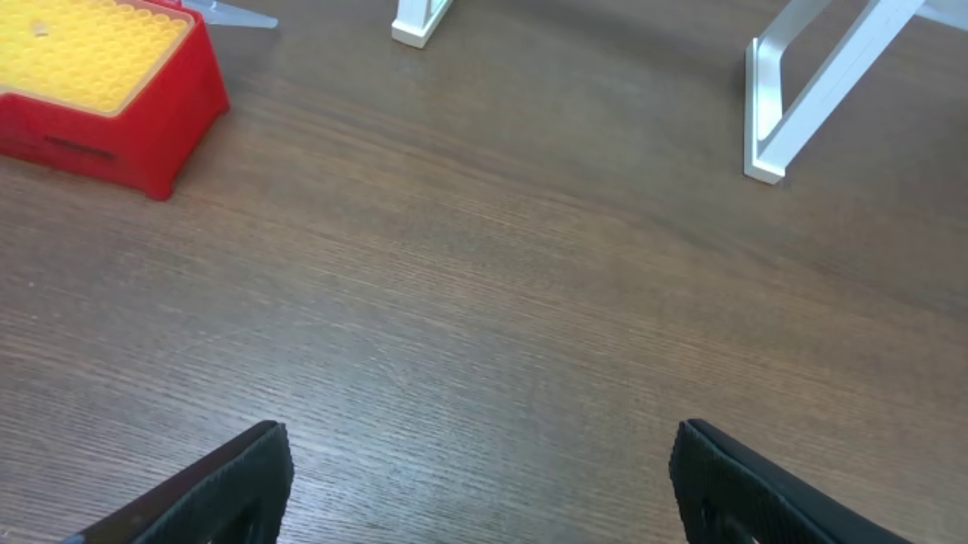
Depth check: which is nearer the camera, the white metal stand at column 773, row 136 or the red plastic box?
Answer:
red plastic box
